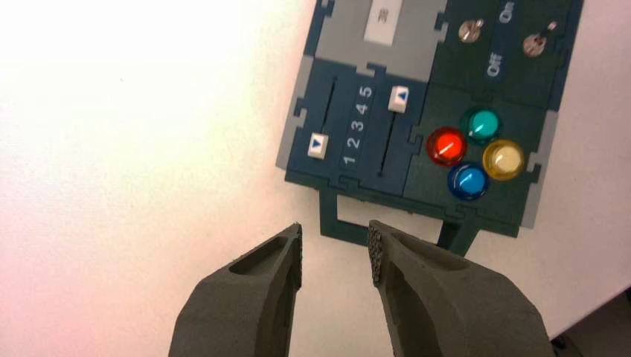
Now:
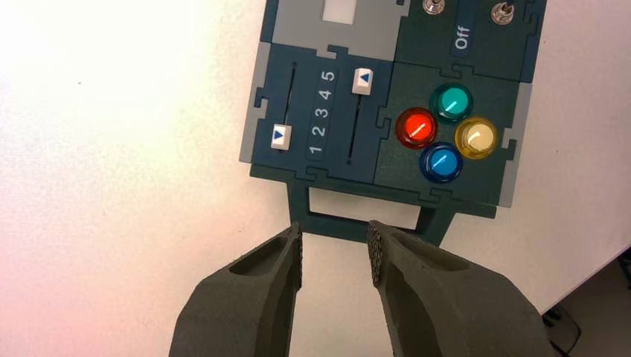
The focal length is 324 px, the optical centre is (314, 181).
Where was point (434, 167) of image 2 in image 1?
[461, 185]
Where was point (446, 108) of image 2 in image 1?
[475, 130]
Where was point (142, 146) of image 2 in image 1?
[175, 145]
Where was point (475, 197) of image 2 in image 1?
[499, 216]
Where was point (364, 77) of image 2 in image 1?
[402, 95]
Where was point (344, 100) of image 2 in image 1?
[380, 116]
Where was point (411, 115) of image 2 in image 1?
[442, 134]
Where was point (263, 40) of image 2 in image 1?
[306, 53]
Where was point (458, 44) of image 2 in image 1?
[490, 72]
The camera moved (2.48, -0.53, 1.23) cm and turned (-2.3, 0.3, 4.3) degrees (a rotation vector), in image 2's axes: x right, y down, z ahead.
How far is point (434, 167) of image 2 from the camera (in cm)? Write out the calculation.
Match in image 1: (461, 185)
Lens distortion: small
Without the rotation = (461, 185) rotated by (2.3, -0.3, -4.3) degrees = (459, 161)
Shift in x = 459 - 434 = 25 px
Pixels from centre = 459 - 314 = 145 px
Depth = (focal length * move right - pixels from centre * move ahead) / shift = (324 * 2.48 - 145 * 1.23) / 25 = (803.52 - 178.35) / 25 = 625.17 / 25 = 25.0 cm
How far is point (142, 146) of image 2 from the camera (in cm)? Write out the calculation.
Match in image 1: (175, 145)
Lens distortion: small
Without the rotation = (175, 145) rotated by (2.3, -0.3, -4.3) degrees = (170, 142)
Shift in x = 170 - 142 = 28 px
Pixels from centre = 170 - 314 = -144 px
Depth = (focal length * move right - pixels from centre * move ahead) / shift = (324 * 2.48 - (-144) * 1.23) / 28 = (803.52 - (-177.12)) / 28 = 980.64 / 28 = 35.0 cm
